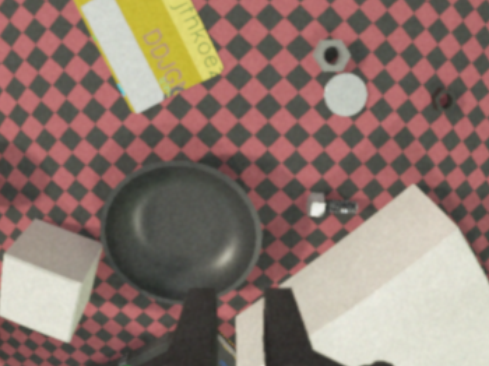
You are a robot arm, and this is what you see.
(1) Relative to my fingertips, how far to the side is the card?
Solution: Approximately 49 millimeters left.
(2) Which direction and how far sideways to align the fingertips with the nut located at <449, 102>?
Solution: Approximately 119 millimeters right.
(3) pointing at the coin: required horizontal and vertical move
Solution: 57 millimeters right and 43 millimeters up should do it.
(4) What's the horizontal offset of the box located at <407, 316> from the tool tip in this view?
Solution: Just about 89 millimeters right.
